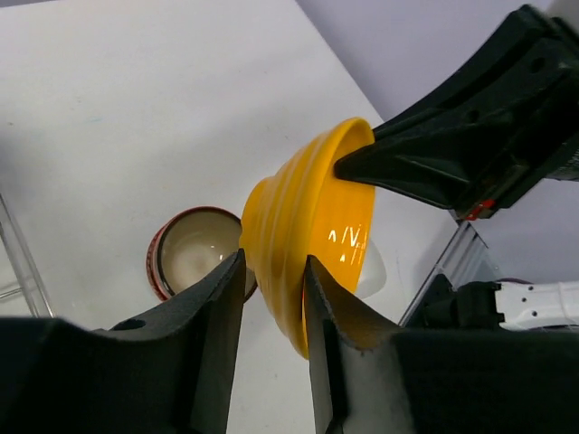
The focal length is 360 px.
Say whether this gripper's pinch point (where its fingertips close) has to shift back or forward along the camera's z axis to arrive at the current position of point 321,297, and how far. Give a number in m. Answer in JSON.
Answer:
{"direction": "back", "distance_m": 0.052}

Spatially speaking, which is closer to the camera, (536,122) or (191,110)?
(536,122)

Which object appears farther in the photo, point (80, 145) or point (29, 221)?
point (80, 145)

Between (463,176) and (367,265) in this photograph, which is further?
(367,265)

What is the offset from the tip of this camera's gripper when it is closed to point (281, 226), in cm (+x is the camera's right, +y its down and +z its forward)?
(0.3, -1.5, 0.1)

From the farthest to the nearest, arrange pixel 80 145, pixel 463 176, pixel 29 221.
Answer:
pixel 80 145 > pixel 29 221 > pixel 463 176

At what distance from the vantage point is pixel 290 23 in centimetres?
72.6

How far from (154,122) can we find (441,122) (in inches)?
16.50

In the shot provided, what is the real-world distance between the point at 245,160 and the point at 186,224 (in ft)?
0.69

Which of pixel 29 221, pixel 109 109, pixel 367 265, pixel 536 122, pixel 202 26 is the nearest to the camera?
pixel 536 122

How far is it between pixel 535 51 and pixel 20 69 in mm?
527

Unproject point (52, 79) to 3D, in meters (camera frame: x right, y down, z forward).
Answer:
(-0.300, -0.178, 0.445)

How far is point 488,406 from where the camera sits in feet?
0.10

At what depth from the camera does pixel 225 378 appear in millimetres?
118

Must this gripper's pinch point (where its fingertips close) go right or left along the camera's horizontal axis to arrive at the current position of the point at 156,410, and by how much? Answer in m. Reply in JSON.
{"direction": "left", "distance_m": 0.018}

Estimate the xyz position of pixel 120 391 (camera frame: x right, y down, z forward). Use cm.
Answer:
(-2.5, 2.5, 5.1)

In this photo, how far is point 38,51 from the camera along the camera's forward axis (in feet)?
1.47

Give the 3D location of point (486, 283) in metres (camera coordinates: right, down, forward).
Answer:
(0.306, 0.099, 0.543)

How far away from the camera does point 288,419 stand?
458 mm

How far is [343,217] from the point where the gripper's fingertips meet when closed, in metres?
0.10

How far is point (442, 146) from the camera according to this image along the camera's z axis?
0.640 feet

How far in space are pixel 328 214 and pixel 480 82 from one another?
0.11 m

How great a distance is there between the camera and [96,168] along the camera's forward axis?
437 mm

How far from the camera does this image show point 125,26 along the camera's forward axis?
524 millimetres

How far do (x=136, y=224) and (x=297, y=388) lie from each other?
0.30 metres

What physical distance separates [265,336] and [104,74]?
16.61 inches

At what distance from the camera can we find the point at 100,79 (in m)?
0.48
